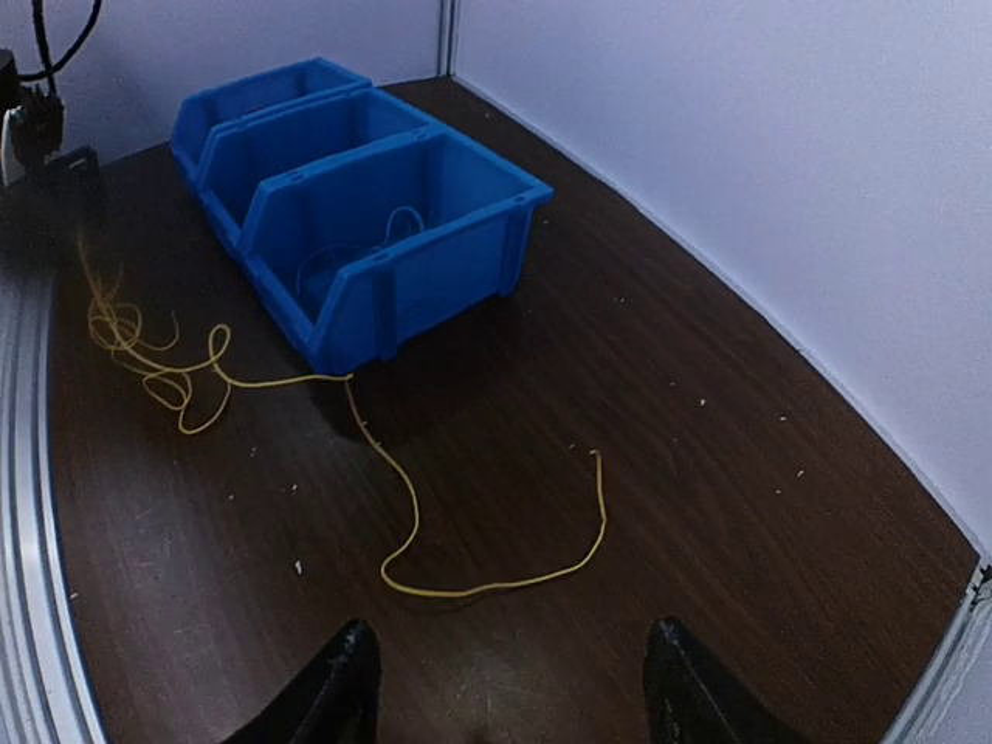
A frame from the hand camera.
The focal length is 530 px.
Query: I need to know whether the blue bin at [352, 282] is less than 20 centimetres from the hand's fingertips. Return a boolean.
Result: False
